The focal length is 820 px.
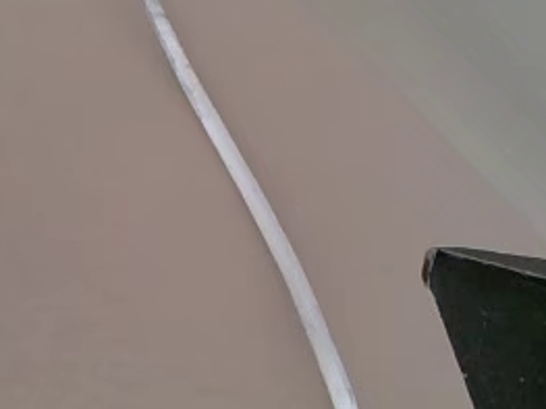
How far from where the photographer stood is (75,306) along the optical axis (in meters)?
0.25

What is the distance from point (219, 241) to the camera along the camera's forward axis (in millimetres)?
297

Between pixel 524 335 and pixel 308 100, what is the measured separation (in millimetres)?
280

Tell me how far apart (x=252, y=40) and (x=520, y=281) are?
28.5cm

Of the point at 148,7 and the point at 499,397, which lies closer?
the point at 499,397

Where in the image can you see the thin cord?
(264, 210)

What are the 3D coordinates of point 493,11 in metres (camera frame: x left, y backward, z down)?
(-0.122, -0.490, -0.110)

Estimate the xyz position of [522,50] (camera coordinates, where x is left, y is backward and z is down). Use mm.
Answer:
(-135, -483, -85)

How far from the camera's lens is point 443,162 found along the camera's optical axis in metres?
0.40

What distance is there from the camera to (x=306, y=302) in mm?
304

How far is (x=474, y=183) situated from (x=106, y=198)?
0.626 ft

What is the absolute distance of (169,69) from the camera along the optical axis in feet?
1.07

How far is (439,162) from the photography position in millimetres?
393

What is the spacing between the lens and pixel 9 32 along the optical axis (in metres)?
0.29

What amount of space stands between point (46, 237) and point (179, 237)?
50 millimetres

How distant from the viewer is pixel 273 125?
341mm
